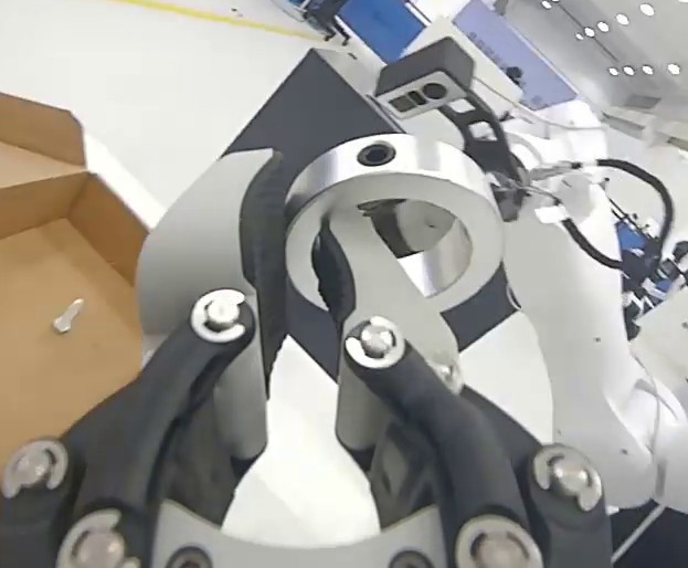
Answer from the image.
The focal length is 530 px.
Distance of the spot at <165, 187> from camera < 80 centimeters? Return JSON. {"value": false}
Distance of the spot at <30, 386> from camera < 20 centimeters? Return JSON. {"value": false}
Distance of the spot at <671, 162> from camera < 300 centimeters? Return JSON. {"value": false}
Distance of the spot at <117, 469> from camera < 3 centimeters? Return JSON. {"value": false}
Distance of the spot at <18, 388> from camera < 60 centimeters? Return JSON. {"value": true}
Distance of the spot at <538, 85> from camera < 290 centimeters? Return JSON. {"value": false}
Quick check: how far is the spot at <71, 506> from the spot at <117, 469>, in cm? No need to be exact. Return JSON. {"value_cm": 1}
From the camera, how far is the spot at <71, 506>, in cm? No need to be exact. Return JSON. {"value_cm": 7}
